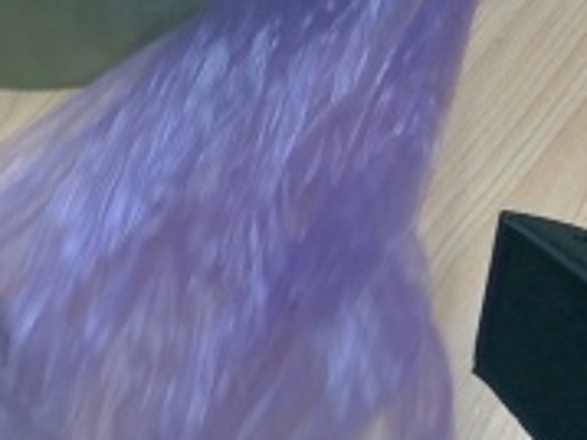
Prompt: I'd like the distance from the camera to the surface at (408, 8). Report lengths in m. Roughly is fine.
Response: 0.25 m

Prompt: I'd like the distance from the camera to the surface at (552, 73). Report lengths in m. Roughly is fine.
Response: 0.24 m

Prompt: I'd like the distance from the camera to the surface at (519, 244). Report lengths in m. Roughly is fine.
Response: 0.10 m

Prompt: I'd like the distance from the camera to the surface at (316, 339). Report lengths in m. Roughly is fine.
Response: 0.18 m

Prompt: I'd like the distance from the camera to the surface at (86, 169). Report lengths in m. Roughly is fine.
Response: 0.21 m

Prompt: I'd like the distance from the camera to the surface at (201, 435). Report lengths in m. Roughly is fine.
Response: 0.16 m

